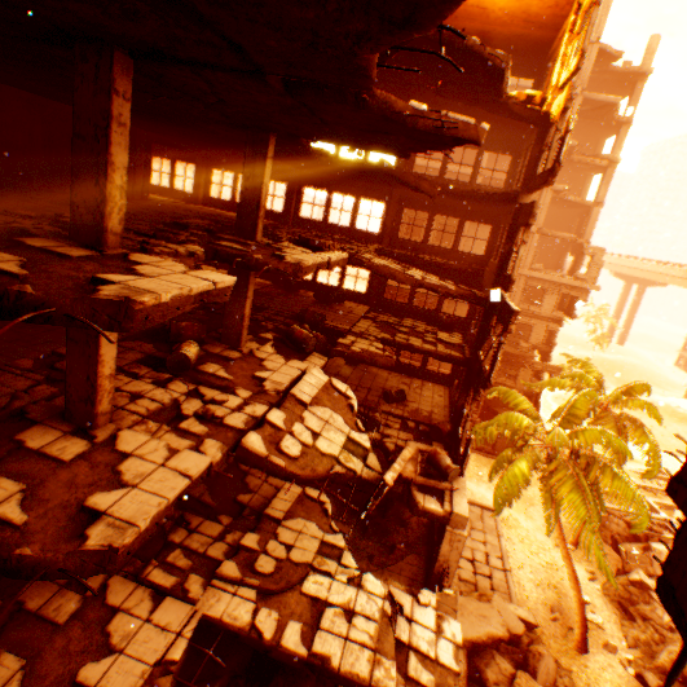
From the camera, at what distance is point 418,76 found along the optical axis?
12404mm

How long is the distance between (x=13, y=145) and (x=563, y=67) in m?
16.4

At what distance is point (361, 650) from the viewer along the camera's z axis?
769cm

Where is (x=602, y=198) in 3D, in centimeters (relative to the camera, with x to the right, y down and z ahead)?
(2078, -1168, 3246)

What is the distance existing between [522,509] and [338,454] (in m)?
26.1

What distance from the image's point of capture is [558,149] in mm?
10104

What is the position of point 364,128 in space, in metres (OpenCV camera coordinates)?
(0.37, -3.83, 7.17)

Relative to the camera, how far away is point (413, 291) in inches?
785

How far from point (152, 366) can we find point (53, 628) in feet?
16.0

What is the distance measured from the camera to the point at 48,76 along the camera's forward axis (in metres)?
8.22

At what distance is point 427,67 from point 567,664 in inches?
947

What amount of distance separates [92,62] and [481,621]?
2078 centimetres

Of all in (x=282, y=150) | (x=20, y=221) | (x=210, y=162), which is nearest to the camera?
(x=20, y=221)

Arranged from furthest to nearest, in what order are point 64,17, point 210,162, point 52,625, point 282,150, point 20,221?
point 210,162, point 282,150, point 52,625, point 20,221, point 64,17

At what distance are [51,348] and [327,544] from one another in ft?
25.8

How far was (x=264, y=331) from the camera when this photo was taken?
44.3 ft

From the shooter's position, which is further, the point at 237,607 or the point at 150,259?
the point at 237,607

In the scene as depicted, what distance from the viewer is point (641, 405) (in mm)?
24017

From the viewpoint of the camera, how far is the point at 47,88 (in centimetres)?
993

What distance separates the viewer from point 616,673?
18517 mm

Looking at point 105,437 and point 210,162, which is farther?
point 210,162

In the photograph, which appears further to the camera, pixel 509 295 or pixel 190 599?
pixel 509 295

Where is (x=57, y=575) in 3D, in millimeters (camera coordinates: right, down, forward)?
(-3209, 2587, 4826)
